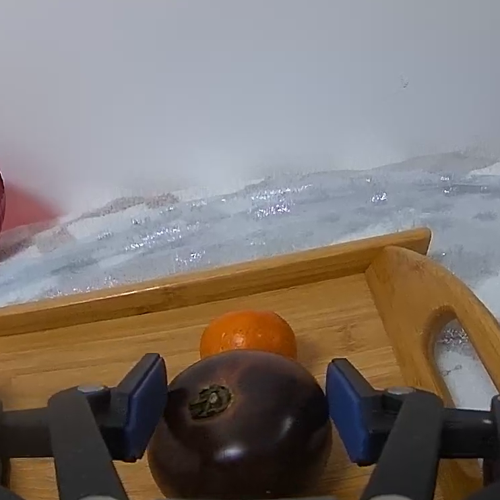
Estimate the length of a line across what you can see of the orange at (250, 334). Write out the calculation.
True size ≈ 4.1 cm
Edges: (201, 334), (294, 334)
Apparent size = 294 − 201 = 93 px
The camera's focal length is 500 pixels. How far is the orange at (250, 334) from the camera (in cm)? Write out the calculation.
Distance = focal length × true size ÷ apparent size = 500 × 4.1 ÷ 93 = 22.0 cm
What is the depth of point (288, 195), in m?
0.462
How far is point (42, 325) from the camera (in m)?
0.307
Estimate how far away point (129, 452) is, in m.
0.098
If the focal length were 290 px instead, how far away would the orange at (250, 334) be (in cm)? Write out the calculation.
Distance = focal length × true size ÷ apparent size = 290 × 4.1 ÷ 93 = 12.8 cm
